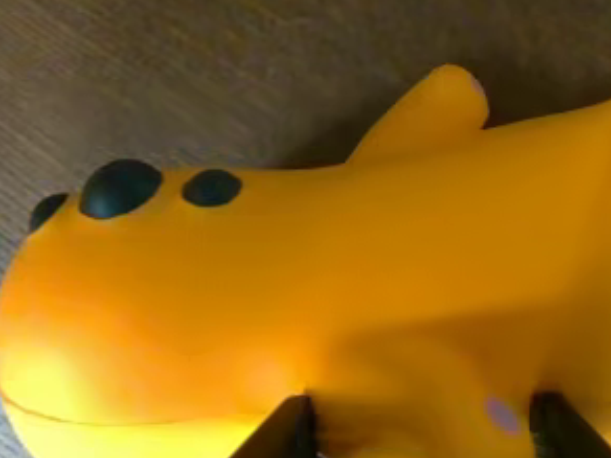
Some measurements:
camera to the point at (331, 132) distance pls
No need to be exact. Answer in a sentence.

From where the picture was taken, the point at (331, 132) is about 17 cm away.

Of the point at (170, 151) and the point at (471, 413), which has the smaller depth? Answer in a sentence.

Out of the point at (170, 151) and the point at (471, 413), closest to the camera is the point at (471, 413).

Measure the straight-line distance from the point at (471, 413) to the point at (170, 151). No need to be exact. Answer in a sentence.

Between the point at (471, 413) and the point at (170, 151), the distance is 11 cm.

I'd like the distance from the camera to the point at (302, 74). No need to be exact. Answer in a sentence.

The point at (302, 74) is at a depth of 17 cm.

